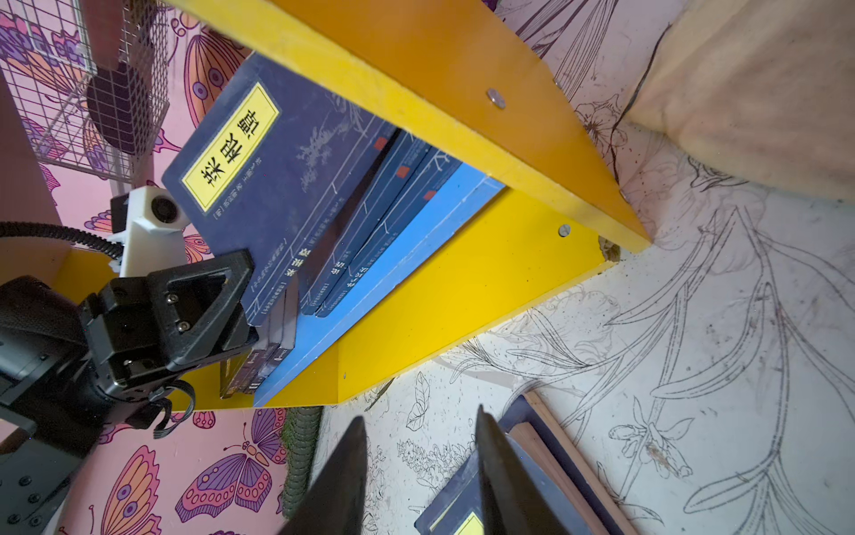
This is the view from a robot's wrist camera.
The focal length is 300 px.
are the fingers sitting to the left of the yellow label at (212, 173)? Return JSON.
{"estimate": false}
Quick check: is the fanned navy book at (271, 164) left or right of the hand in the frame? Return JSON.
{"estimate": "left"}
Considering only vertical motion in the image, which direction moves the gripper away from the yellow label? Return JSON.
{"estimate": "down"}
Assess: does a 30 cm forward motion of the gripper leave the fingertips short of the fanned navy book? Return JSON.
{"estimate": false}
